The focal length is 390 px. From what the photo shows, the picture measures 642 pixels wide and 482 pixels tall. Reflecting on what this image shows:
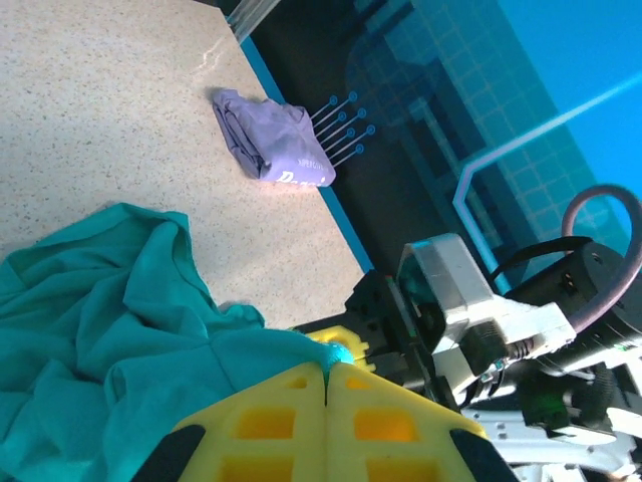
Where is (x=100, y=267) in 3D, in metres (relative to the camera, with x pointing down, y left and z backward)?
(0.026, 0.213, -0.375)

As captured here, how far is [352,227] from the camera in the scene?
0.819m

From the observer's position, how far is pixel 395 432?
0.233 feet

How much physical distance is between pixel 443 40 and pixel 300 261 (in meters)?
0.436

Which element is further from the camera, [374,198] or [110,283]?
[374,198]

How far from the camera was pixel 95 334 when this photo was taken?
331 millimetres

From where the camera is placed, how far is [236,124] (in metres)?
0.613

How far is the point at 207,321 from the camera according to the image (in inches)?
17.10

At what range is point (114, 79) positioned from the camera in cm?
50.9

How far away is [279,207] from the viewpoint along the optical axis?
65.4 cm

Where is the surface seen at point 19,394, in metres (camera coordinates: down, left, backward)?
(0.110, 0.216, -0.277)

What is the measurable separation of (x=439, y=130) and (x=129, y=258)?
536 mm

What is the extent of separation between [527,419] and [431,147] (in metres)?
0.519

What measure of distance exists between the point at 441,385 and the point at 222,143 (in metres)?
0.521

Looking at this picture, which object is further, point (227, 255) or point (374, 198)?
point (374, 198)

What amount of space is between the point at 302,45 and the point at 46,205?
0.581m

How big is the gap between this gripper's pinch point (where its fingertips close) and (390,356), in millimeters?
111

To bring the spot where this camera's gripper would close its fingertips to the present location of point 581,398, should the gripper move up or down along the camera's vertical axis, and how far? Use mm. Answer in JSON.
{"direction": "down", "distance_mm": 69}

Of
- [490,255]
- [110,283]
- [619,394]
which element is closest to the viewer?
[619,394]

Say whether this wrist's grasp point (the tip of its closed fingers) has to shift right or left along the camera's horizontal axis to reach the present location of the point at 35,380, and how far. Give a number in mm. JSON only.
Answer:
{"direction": "left", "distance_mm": 215}

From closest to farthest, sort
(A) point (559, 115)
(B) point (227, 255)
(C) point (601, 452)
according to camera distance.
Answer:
(C) point (601, 452), (B) point (227, 255), (A) point (559, 115)

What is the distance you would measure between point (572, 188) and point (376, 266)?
372 millimetres

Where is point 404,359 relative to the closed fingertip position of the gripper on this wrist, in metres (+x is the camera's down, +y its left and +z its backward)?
(0.026, -0.041, -0.103)

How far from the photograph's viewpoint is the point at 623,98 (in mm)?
543

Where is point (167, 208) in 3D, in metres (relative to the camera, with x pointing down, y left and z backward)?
(-0.040, 0.193, -0.487)

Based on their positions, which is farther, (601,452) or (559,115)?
(559,115)

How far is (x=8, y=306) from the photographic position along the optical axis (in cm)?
30.9
